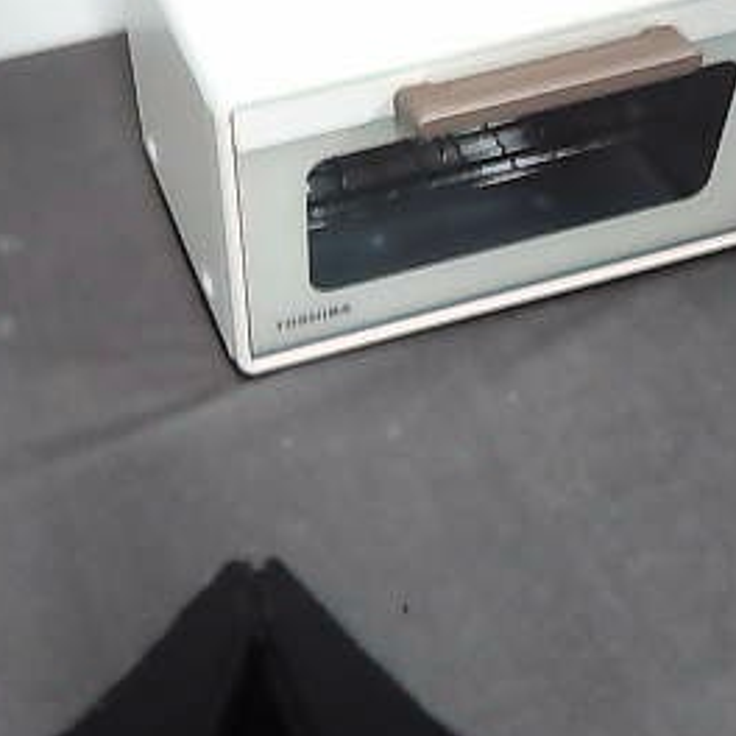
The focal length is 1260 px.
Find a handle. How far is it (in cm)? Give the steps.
Position in the image: (656, 54)
Edges: (399, 117), (692, 47)
Size in pixels = sqrt((692 - 399)^2 + (117 - 47)^2) = 301 px
Physical size ≈ 13.4 cm
Depth = focal length * physical size / size in pixels = 1260 * 13.4 / 301 = 56.1 cm
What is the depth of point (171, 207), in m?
0.743
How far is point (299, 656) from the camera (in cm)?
10.6
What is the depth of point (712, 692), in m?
0.555
